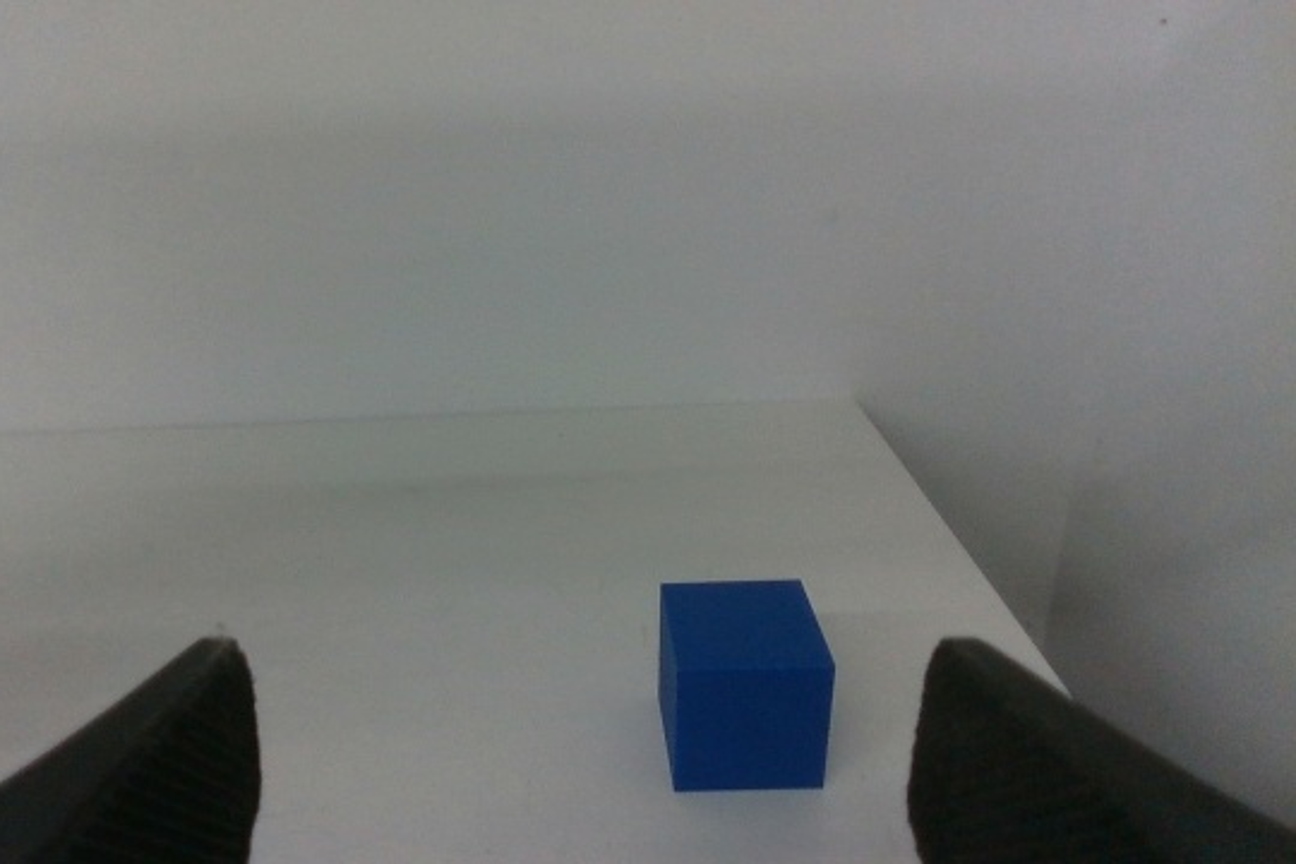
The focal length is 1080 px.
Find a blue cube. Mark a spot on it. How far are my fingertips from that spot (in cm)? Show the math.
Where the fingertips would meet: at (579, 730), depth ≈ 11.9 cm
Blue cube: at (745, 685), depth ≈ 33.9 cm
Ahead = object depth - fingertip depth = 33.9 - 11.9 = 22.0 cm
Right of the fingertips ≈ 6.5 cm
Down from the fingertips ≈ 4.5 cm
Straight-line distance = √(ahead² + right² + down²) = √(22.0² + 6.5² + 4.5²) = 23.4 cm
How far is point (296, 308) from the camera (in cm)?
63.0
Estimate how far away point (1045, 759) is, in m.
0.092
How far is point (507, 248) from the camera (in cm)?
61.6
